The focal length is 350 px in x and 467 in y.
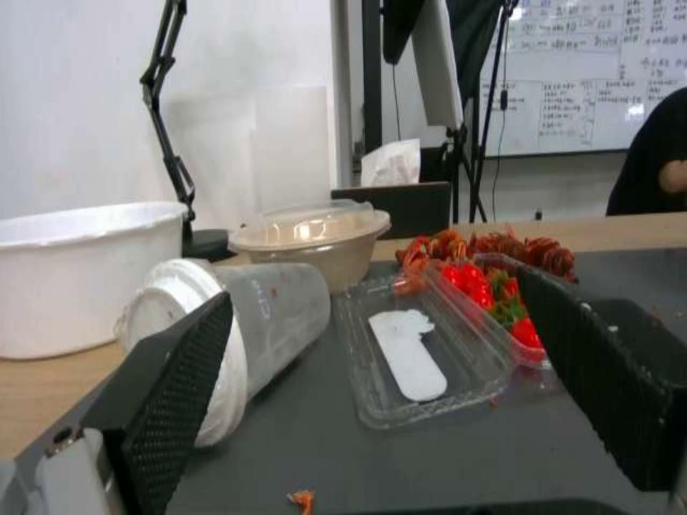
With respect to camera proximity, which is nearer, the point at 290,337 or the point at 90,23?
the point at 290,337

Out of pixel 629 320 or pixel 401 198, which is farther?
pixel 401 198

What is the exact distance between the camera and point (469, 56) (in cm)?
123.7

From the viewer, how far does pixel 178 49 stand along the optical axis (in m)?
0.733

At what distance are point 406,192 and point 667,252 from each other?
39.4 centimetres

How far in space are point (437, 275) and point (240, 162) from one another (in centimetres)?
54.7

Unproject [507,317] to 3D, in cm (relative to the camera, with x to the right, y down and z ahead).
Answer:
(14.7, 3.8, 30.8)

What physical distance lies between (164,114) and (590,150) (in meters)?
2.691

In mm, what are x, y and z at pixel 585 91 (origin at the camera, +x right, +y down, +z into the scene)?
(1624, -857, 2303)

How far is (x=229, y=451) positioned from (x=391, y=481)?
0.327 ft

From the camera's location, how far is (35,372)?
32.1 cm

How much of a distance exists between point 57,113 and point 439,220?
33.50 inches

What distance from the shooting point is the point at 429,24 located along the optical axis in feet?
3.967

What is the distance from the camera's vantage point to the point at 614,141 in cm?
236.9

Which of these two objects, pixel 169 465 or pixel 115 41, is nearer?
pixel 169 465

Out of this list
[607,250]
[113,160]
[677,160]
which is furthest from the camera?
[677,160]

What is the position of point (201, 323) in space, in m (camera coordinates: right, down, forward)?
(-0.038, 0.013, 0.094)

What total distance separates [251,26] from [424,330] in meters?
0.628

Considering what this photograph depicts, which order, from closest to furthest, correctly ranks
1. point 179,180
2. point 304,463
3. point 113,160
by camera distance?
point 304,463 < point 179,180 < point 113,160

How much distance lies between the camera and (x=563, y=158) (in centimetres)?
258.6

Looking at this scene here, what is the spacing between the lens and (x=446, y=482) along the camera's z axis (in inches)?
7.17

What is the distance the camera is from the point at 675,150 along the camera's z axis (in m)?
1.400

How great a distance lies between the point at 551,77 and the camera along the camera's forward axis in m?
2.295
